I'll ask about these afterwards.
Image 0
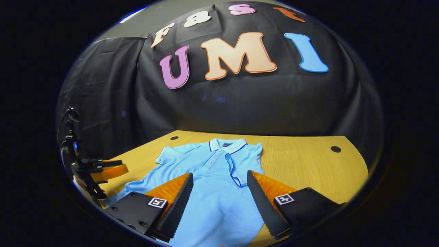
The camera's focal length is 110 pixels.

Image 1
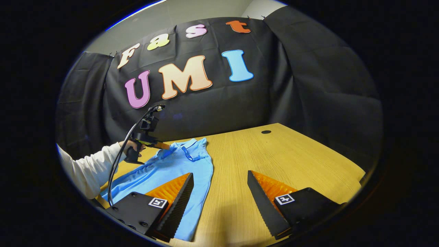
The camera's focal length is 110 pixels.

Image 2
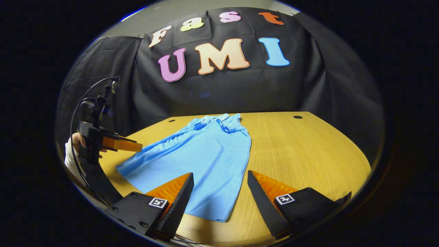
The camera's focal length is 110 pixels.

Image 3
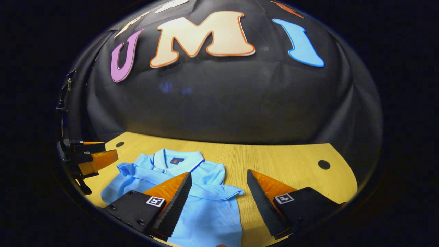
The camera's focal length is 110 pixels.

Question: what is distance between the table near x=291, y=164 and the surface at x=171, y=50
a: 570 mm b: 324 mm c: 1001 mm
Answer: a

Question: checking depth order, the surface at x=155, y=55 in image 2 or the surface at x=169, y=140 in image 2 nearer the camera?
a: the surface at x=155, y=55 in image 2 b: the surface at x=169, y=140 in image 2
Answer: b

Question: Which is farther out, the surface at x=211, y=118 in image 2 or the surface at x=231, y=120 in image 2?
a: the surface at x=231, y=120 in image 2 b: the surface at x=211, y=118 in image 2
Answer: b

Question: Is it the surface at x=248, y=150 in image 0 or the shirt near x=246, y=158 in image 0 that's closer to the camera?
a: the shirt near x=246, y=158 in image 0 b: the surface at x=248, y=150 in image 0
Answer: a

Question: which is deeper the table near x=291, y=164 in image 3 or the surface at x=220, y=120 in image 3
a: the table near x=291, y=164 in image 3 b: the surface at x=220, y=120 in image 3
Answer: b

